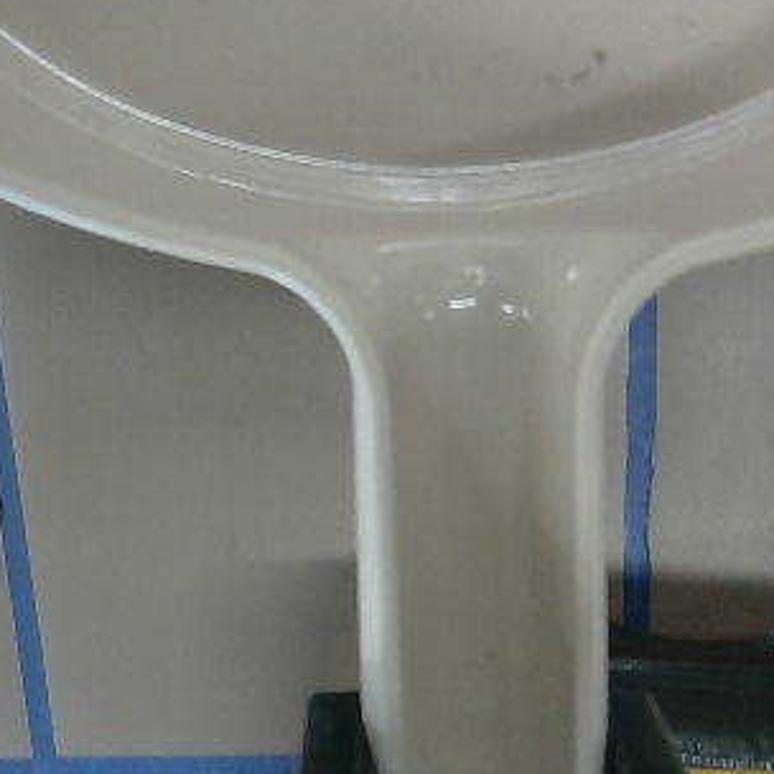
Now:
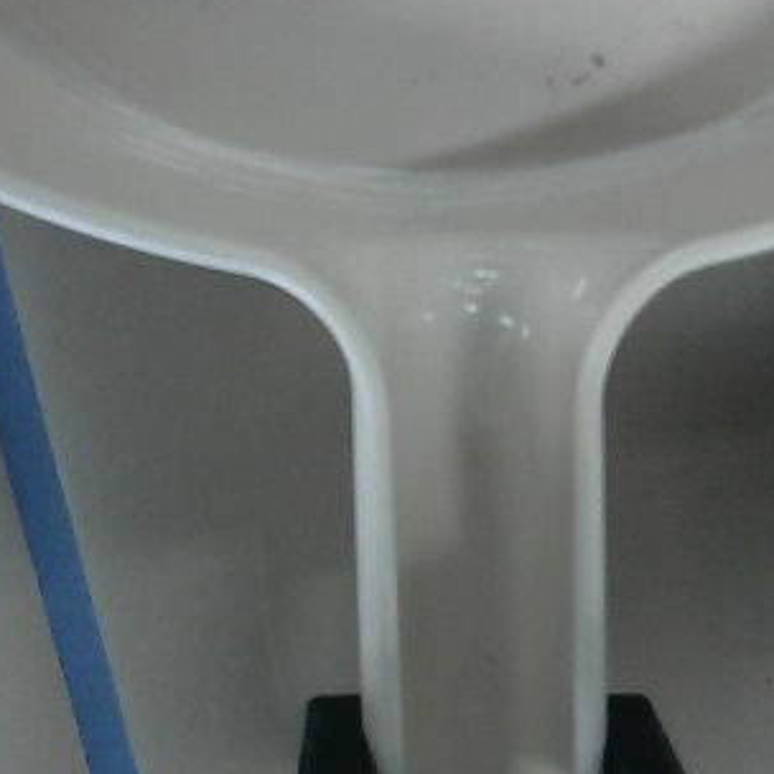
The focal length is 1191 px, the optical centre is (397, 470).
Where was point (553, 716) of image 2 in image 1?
moved
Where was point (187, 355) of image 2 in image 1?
out of view
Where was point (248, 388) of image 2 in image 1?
out of view
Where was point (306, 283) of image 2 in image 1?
moved
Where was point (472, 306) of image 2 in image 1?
moved
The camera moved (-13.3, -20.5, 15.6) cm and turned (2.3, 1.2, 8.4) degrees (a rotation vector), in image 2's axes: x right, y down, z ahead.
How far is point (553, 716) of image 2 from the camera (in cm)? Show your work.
Match in image 1: it moved, so can't triangulate
Estimated depth: about 14.8 cm
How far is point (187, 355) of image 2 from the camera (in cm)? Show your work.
Match in image 1: out of view, so can't triangulate
Estimated depth: about 22.8 cm
